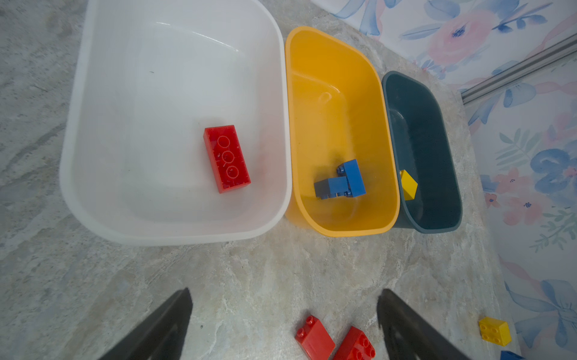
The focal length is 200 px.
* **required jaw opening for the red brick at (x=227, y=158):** 3.4 centimetres
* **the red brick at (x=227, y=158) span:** 6.5 centimetres
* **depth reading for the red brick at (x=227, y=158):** 21.6 centimetres
